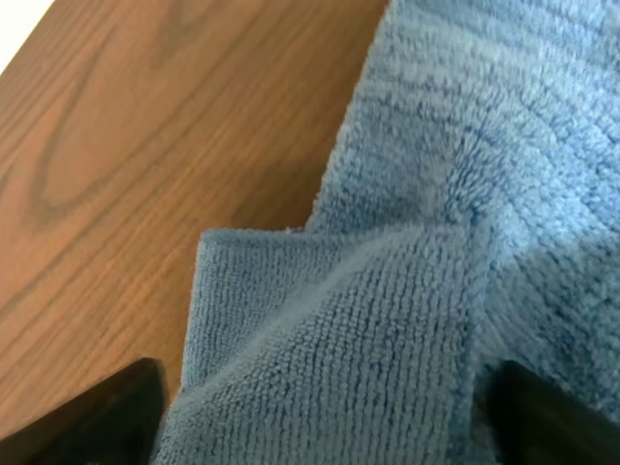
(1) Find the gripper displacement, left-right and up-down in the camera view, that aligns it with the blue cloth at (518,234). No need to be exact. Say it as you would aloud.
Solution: right by five centimetres / up by three centimetres
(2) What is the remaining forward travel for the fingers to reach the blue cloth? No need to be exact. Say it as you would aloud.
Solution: two centimetres
